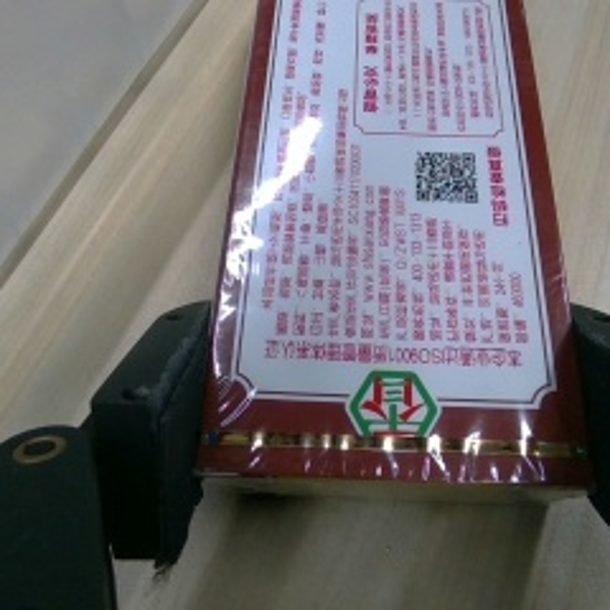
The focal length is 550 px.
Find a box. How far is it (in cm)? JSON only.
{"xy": [395, 367], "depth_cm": 7.7}
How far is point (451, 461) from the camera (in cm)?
7.3
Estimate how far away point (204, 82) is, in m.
0.144
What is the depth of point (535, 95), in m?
0.098
